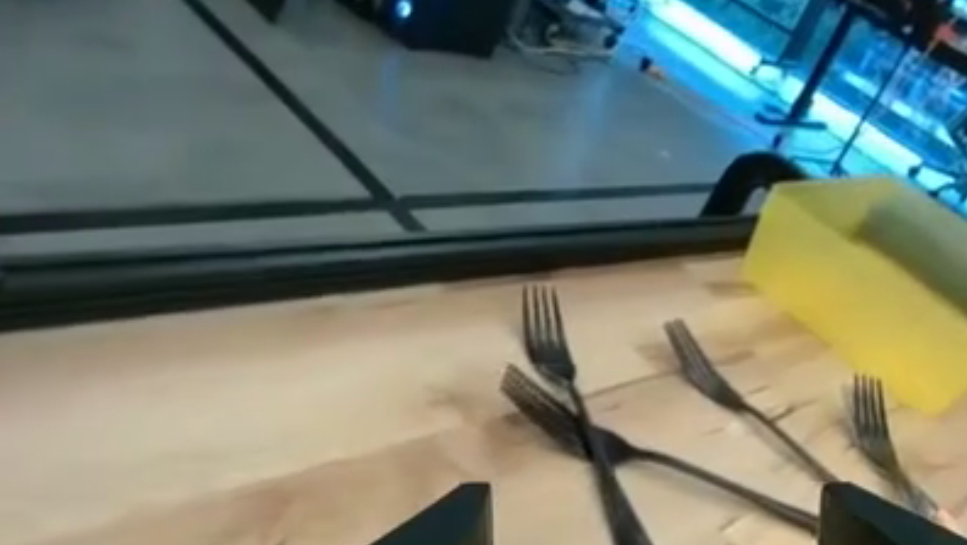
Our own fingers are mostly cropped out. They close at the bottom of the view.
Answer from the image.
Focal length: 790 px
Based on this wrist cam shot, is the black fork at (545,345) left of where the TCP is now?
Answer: Yes.
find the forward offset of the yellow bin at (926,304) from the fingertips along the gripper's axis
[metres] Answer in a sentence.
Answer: In the gripper's forward direction, the gap from the tips to the yellow bin at (926,304) measures 0.386m.
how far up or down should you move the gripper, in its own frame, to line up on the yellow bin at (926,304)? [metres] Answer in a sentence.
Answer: The up/down offset of the yellow bin at (926,304) from the tool axis, in the gripper's frame, is 0.068m down.
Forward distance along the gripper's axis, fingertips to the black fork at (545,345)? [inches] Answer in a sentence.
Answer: The forward offset of the black fork at (545,345) from the gripper's fingertips along the gripper's axis is 11.2in.
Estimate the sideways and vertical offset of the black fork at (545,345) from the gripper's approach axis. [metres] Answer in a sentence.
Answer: To line the gripper up with the black fork at (545,345) in its own frame, it should move 0.031m left and 0.064m down.
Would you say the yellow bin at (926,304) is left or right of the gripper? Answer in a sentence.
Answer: For alignment with the yellow bin at (926,304), the direction of travel is right.
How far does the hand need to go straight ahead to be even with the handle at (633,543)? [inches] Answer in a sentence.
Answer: The remaining forward travel before the fingers are even with the handle at (633,543) is 7.2in.
